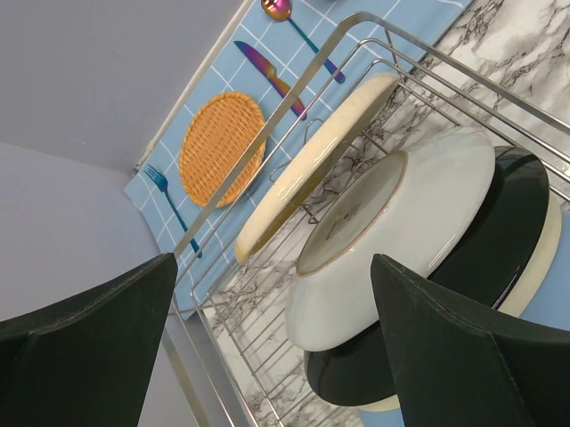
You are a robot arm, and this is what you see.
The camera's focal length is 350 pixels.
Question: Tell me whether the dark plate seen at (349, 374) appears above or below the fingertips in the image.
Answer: Below.

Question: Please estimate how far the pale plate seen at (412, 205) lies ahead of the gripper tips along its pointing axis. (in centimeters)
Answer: 6 cm.

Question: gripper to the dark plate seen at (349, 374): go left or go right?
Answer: Right.

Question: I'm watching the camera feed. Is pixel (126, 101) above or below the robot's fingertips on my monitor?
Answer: Above.

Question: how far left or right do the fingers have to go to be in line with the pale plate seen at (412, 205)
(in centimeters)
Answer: Right by 8 cm.

